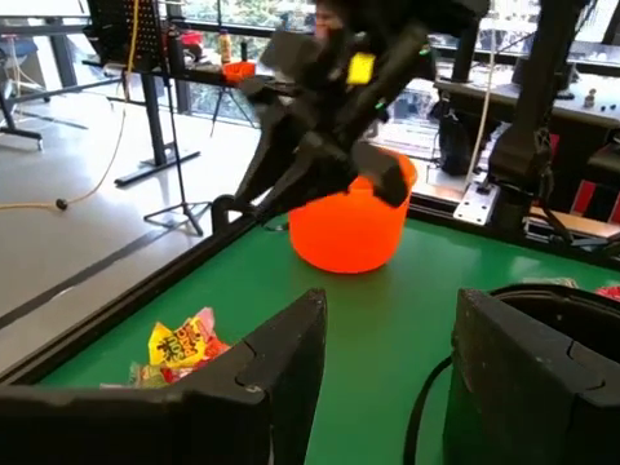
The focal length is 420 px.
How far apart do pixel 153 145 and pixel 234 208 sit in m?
2.550

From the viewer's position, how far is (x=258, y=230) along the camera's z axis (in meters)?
0.640

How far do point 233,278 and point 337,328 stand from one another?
0.156 m

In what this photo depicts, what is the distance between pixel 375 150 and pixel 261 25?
10.813 ft

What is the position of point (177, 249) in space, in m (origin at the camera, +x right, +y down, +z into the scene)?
(-0.647, 0.087, 2.108)

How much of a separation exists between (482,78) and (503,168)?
637 mm

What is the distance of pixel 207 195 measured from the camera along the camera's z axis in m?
2.632

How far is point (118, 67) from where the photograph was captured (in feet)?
7.192

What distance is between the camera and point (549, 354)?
0.210 feet

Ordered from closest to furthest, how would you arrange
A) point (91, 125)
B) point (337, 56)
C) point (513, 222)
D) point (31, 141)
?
point (337, 56) < point (513, 222) < point (31, 141) < point (91, 125)

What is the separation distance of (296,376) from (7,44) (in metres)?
4.244

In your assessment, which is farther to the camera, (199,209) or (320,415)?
(199,209)

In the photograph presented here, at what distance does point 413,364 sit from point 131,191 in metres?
2.559

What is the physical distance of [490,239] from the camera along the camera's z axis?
638 millimetres

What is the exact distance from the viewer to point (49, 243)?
2.119 metres

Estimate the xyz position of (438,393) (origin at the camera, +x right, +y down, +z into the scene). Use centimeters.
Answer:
(12.1, 15.1, 38.3)

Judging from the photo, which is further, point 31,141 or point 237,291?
point 31,141

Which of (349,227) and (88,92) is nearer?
(349,227)

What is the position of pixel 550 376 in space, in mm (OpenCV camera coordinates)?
(36, 21, 59)

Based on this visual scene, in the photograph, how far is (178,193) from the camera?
265.3 centimetres

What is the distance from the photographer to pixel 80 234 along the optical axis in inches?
86.52

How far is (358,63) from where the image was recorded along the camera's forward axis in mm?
307

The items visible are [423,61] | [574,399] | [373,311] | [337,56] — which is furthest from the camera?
[373,311]
